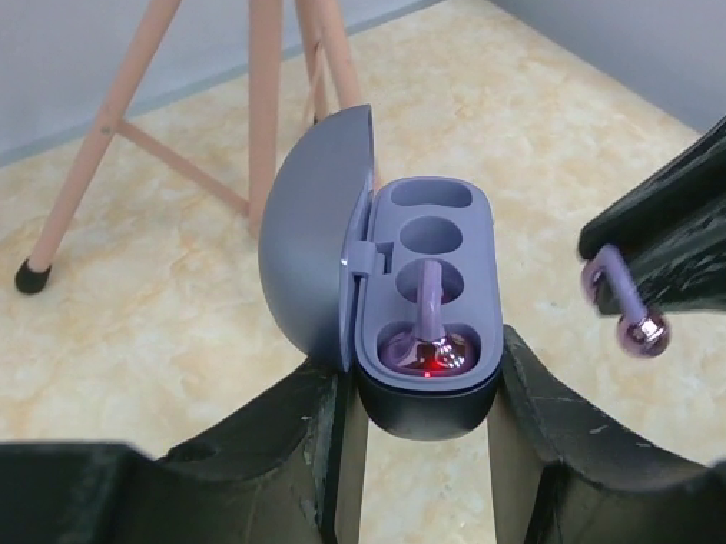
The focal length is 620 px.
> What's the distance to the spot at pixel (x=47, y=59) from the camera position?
~0.55 m
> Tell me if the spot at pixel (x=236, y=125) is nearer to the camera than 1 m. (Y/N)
Y
